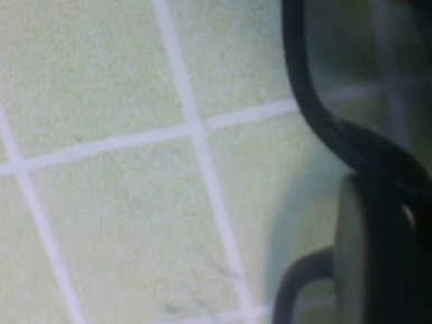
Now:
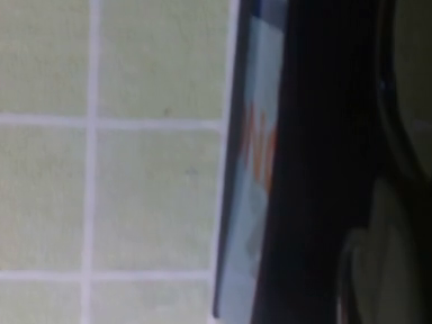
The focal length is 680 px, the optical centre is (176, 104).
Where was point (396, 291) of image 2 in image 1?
on the gripper
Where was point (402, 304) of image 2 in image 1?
on the gripper
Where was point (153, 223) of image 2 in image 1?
out of view
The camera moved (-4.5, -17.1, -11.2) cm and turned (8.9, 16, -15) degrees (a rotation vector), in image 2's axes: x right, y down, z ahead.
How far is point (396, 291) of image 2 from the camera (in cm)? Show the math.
Match in image 1: it moves with the camera, so can't triangulate
Estimated depth: about 8.3 cm
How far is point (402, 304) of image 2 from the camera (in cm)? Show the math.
Match in image 1: it moves with the camera, so can't triangulate
Estimated depth: about 7.9 cm
